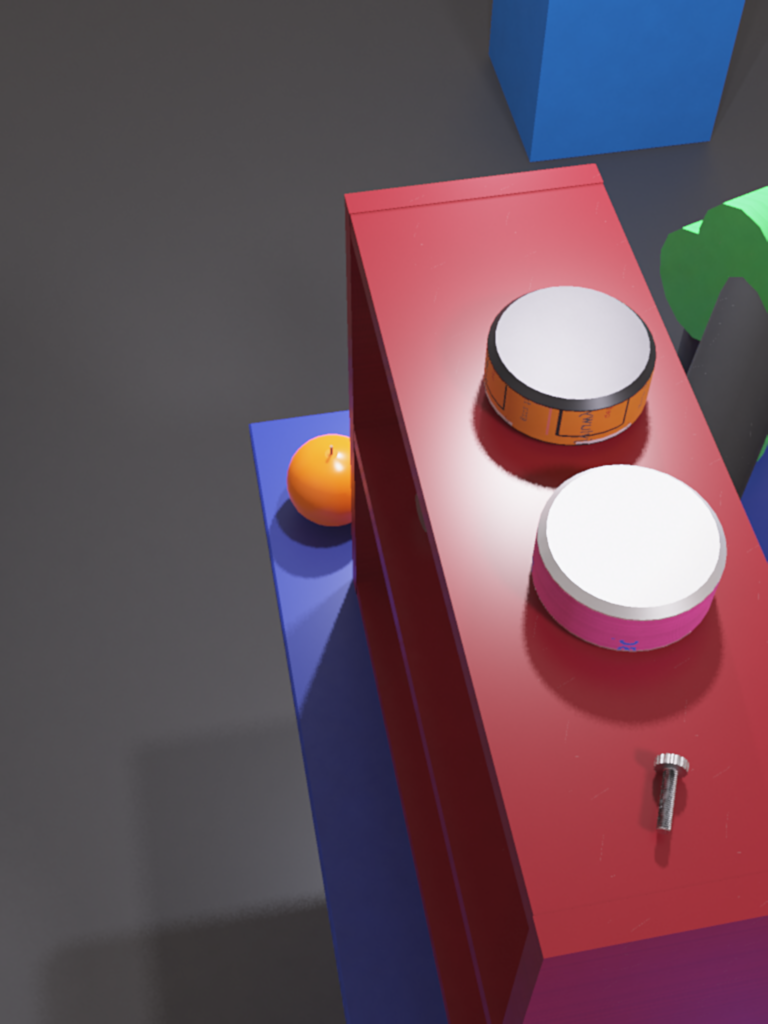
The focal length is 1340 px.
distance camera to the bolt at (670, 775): 558 mm
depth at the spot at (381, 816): 990 mm
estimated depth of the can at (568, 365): 659 mm
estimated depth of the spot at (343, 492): 1094 mm
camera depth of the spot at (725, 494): 657 mm
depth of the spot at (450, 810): 767 mm
